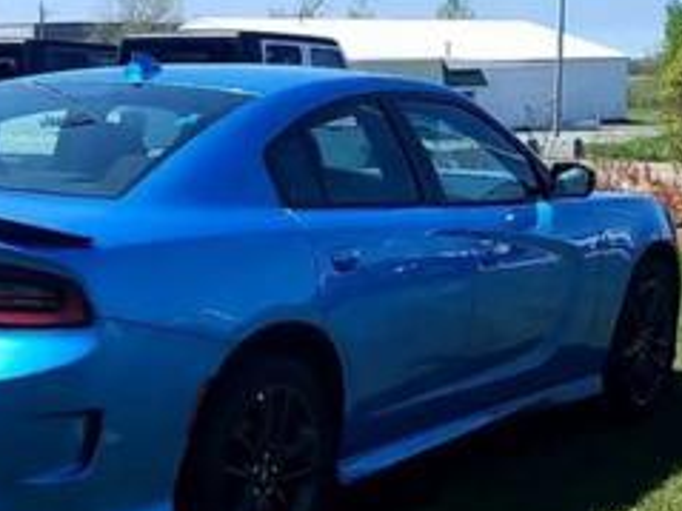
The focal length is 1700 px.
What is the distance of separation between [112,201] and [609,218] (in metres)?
2.99

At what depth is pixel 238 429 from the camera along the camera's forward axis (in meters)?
4.75

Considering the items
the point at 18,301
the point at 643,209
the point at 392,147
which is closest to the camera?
the point at 18,301

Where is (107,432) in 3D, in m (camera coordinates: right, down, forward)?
(-0.59, 0.45, 4.26)

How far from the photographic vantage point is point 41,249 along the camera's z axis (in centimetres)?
419

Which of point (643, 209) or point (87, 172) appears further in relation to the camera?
point (643, 209)

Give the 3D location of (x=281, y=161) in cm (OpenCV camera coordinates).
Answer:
(-18, -29, 521)

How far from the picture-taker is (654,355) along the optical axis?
25.2ft

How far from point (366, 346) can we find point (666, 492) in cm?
154

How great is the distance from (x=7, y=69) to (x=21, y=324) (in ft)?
43.9

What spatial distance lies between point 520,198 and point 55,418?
2.79 metres

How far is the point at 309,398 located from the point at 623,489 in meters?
1.72

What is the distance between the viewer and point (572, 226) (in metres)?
6.77

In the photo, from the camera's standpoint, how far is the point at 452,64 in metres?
80.8

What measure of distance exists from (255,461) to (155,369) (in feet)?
1.96

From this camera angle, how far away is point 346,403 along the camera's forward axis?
522 cm

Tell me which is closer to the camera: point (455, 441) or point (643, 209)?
point (455, 441)

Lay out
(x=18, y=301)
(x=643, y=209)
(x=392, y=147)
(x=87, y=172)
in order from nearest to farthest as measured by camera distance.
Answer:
(x=18, y=301), (x=87, y=172), (x=392, y=147), (x=643, y=209)

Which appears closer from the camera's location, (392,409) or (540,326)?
(392,409)

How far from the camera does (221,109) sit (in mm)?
5263

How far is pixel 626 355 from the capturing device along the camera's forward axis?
24.3 feet

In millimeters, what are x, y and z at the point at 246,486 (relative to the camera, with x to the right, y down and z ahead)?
(-267, 659, 4823)

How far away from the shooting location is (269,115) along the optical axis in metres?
5.27
